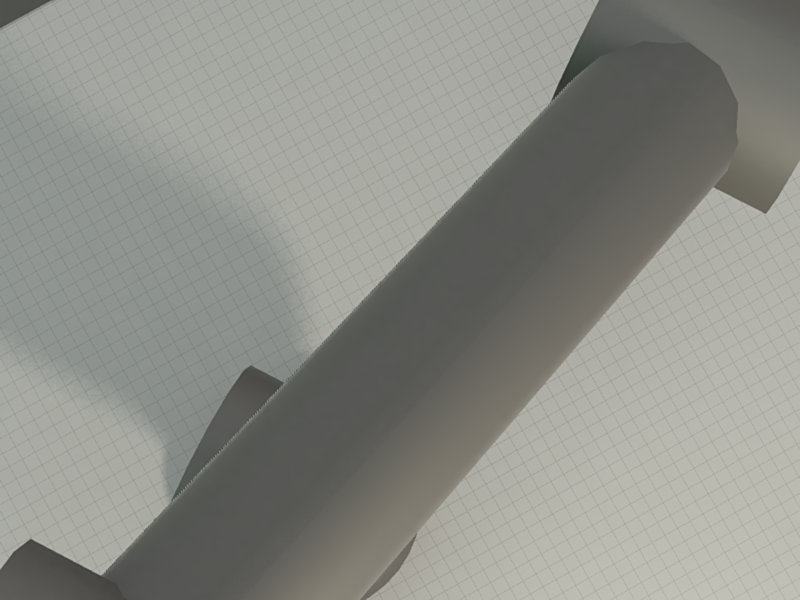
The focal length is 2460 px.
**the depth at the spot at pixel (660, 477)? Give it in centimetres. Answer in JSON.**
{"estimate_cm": 136.5}

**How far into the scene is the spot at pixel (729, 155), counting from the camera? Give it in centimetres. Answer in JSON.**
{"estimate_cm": 99.6}

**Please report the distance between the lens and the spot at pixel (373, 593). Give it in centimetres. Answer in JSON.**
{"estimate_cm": 132.9}

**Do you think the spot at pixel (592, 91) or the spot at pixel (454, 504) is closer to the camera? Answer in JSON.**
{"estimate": "spot at pixel (592, 91)"}

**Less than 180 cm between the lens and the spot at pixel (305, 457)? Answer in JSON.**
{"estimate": true}

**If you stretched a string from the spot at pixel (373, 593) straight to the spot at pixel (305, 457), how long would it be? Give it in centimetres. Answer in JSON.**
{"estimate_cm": 49.4}

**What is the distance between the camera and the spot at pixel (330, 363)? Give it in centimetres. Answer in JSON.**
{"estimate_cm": 88.1}

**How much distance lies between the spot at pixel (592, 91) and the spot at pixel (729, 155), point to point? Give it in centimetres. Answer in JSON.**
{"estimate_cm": 6.6}

